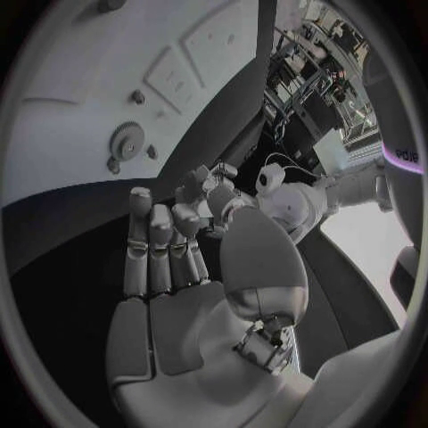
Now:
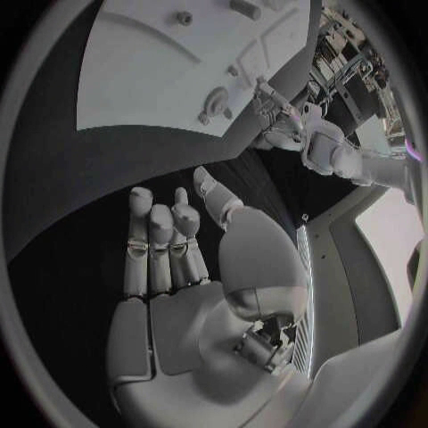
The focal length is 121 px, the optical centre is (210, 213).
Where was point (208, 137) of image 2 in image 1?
[135, 181]
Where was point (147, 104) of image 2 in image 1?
[34, 171]
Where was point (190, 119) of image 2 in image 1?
[97, 171]
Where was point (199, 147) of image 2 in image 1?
[127, 193]
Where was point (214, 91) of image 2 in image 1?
[118, 129]
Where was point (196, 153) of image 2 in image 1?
[126, 200]
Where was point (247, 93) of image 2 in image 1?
[175, 121]
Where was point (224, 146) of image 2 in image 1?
[165, 185]
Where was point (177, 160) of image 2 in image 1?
[102, 213]
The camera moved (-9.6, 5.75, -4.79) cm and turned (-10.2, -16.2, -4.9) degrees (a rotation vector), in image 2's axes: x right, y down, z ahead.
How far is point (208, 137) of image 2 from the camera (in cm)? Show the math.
In image 1: (135, 181)
Lens distortion: too large to triangulate
Depth by eye ≈ 34.5 cm
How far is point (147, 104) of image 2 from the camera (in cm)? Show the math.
In image 1: (34, 171)
Lens distortion: too large to triangulate
Depth by eye ≈ 13.2 cm
